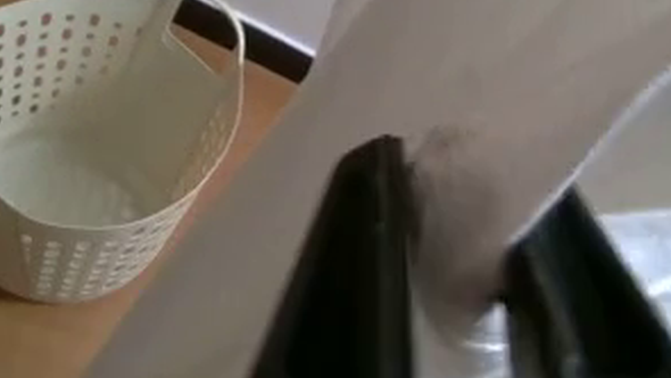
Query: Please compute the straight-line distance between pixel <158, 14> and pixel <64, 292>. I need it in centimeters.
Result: Straight line: 44.8 centimeters.
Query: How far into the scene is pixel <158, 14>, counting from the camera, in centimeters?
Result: Around 117.1 centimeters.
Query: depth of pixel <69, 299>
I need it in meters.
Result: Looks like 1.169 meters.
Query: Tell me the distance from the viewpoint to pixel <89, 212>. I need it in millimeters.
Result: The depth is 1314 millimeters.
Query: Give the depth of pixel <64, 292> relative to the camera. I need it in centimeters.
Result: Estimated at 114.4 centimeters.
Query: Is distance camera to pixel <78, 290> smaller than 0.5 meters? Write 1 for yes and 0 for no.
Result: 0
